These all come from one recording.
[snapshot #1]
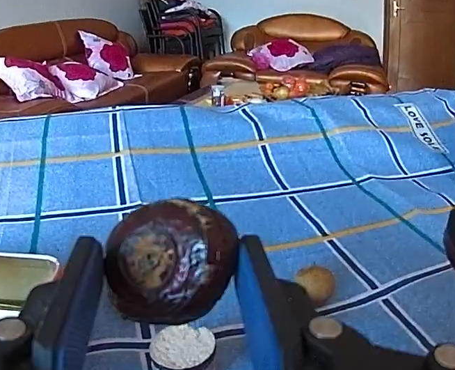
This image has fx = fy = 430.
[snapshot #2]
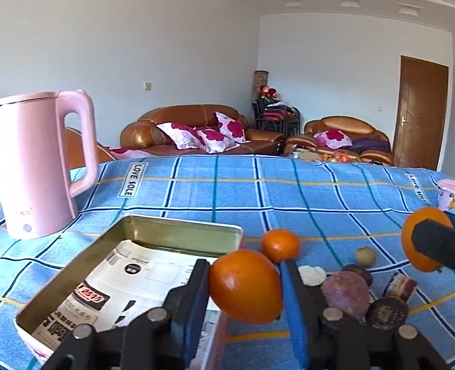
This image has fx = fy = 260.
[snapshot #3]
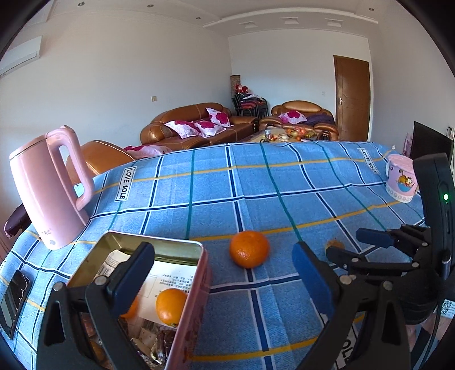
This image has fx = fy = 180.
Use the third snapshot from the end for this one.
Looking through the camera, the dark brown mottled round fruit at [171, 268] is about 0.11 m away.
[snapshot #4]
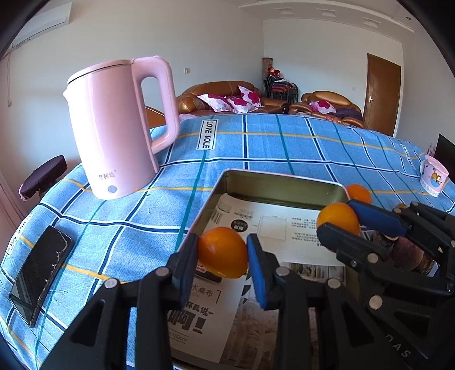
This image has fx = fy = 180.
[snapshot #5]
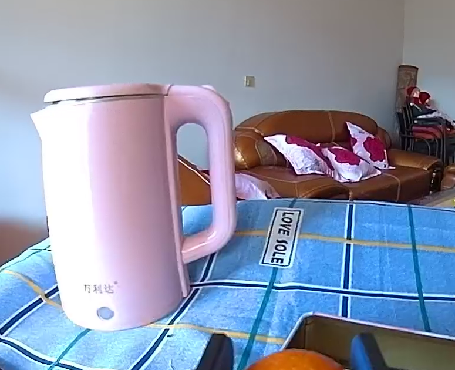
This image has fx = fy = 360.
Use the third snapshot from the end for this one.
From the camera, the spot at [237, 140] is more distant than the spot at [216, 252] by 2.44 m.
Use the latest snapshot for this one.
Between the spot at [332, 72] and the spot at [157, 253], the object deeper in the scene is the spot at [332, 72].
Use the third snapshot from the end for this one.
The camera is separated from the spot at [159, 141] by 2.12 m.
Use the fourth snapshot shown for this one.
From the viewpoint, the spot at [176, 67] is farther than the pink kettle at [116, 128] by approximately 1.76 m.
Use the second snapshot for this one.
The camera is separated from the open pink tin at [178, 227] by 0.29 m.
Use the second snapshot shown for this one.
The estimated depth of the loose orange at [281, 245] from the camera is 0.27 m.
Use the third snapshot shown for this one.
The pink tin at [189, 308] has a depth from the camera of 0.11 m.
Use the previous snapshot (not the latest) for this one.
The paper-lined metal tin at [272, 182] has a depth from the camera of 0.20 m.
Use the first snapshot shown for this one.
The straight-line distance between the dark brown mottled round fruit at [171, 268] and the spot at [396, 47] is 4.40 m.
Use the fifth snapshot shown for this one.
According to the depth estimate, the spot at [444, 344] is 0.19 m from the camera.
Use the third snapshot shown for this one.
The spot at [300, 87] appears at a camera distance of 3.12 m.
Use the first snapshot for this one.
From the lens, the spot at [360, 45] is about 3.47 m away.
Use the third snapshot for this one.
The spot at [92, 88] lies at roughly 1.39 m from the camera.
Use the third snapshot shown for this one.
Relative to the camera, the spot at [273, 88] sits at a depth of 3.44 m.
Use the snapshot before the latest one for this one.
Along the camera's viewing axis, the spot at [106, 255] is 0.15 m out.
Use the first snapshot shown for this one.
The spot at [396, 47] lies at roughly 3.91 m from the camera.
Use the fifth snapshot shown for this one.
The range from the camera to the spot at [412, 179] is 2.69 m.
